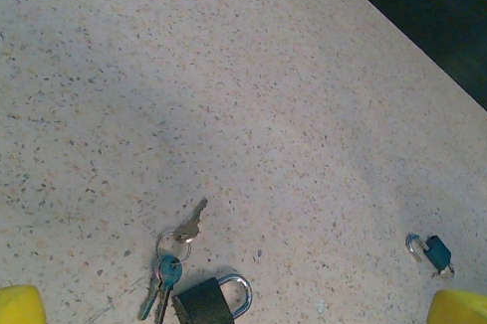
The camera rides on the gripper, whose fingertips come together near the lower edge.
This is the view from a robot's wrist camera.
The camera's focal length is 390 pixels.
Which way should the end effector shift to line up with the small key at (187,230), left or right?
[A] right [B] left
B
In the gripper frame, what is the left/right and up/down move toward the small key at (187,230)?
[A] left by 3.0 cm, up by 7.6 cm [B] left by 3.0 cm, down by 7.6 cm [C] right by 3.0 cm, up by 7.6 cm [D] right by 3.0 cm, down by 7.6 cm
B
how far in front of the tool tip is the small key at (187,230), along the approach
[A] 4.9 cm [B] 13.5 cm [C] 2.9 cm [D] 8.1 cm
B
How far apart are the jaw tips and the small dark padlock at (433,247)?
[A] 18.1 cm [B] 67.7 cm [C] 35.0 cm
C
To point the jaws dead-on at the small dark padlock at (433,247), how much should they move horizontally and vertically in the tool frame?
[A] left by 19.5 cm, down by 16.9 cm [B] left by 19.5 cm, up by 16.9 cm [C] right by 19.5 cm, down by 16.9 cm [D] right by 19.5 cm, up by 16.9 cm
C
